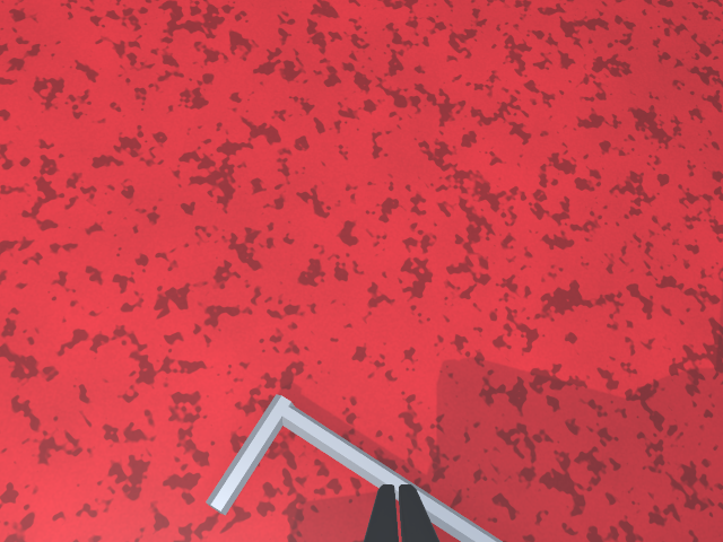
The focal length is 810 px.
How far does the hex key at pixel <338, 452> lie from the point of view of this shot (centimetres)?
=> Looks like 18.2 centimetres.
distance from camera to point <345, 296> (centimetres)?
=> It's 20.0 centimetres away.
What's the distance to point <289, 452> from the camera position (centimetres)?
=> Around 18.4 centimetres.
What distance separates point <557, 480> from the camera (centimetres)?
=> The depth is 19.4 centimetres.
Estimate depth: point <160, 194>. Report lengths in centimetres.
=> It's roughly 20.0 centimetres from the lens.
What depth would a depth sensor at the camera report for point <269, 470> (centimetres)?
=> 18.2 centimetres.
